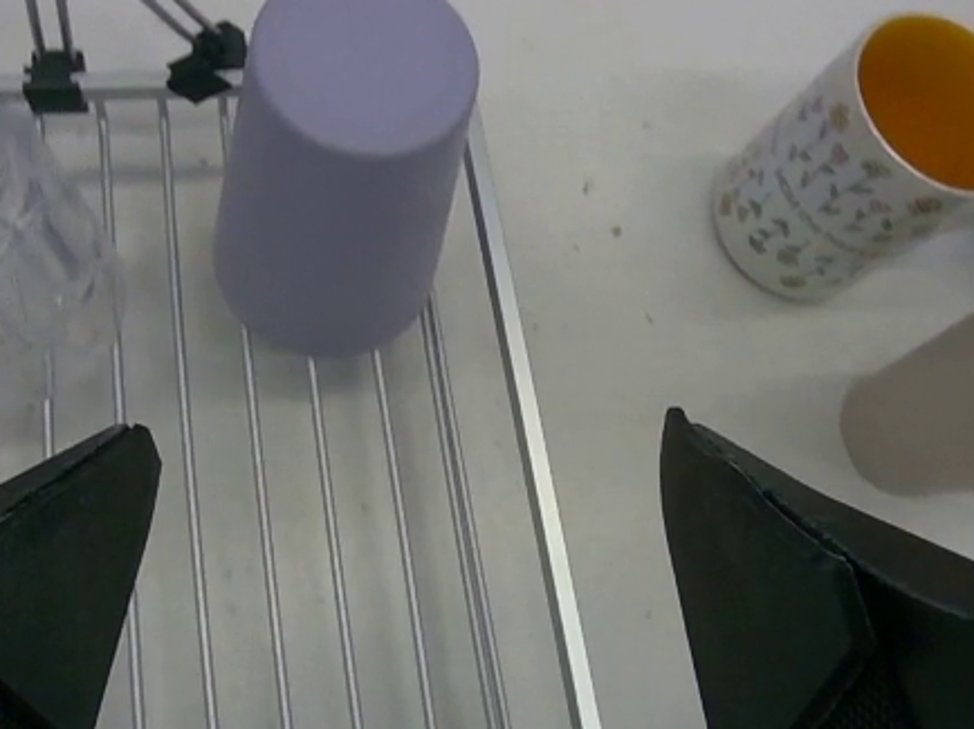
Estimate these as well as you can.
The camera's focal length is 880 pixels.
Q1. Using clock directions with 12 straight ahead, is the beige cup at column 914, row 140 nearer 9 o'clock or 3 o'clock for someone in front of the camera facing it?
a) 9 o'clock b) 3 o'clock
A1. a

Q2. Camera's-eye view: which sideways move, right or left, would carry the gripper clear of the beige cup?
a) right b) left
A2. b

